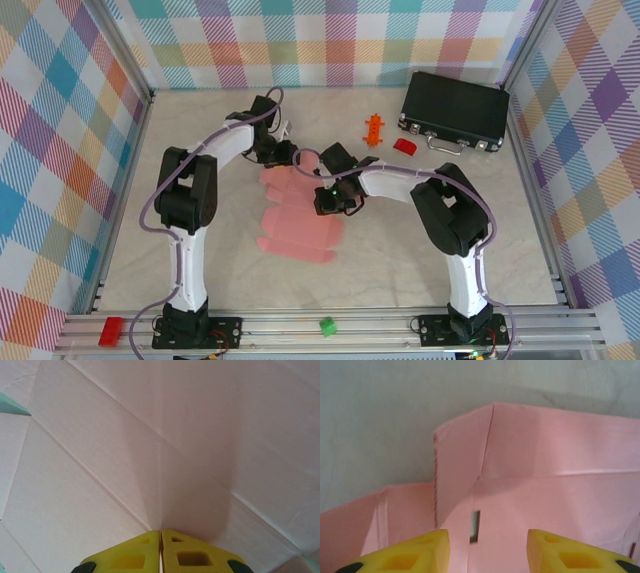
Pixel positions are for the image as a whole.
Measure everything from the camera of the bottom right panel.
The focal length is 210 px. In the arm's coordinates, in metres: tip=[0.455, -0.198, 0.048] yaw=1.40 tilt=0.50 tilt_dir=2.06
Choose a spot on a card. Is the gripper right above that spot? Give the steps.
Card: pixel (558, 493)
Spot straight below the gripper: (471, 520)
Offset right in the picture ≈ 0.058 m
Offset up in the picture ≈ 0.008 m
Picture right, in the arm's axes = (cos(yaw), sin(yaw)) = (cos(1.40), sin(1.40)) = (0.170, 0.985)
Picture up, in the arm's axes = (-sin(yaw), cos(yaw)) = (-0.985, 0.170)
Move = offset right × picture right + offset up × picture up = 0.058 × (0.170, 0.985) + 0.008 × (-0.985, 0.170) = (0.002, 0.058) m
New position = tip + move = (0.455, -0.198) + (0.002, 0.058) = (0.457, -0.140) m
Distance to move = √(0.002² + 0.058²) = 0.058 m
Lined up (within 0.02 m)? 0.058 ≥ 0.02, so no
